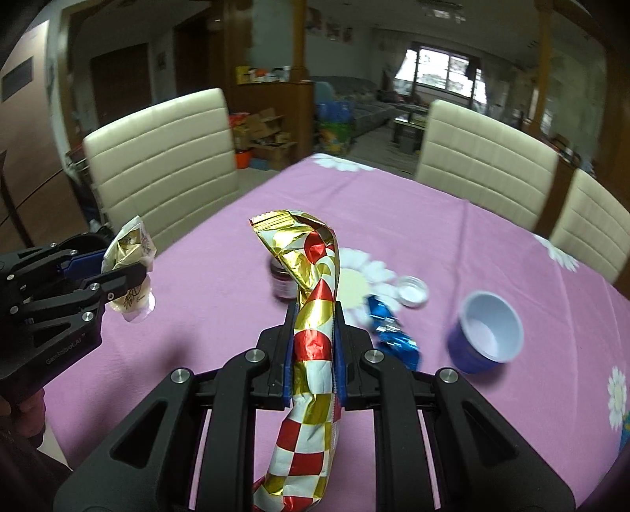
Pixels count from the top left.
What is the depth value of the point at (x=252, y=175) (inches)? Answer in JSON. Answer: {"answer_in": 86.7}
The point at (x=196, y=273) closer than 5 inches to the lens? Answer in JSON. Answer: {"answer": false}
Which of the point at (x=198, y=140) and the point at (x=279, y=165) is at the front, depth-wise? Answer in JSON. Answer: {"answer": "point at (x=198, y=140)"}
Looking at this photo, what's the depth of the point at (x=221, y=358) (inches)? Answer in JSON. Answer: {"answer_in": 8.5}
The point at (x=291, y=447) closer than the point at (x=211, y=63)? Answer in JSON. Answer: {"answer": true}
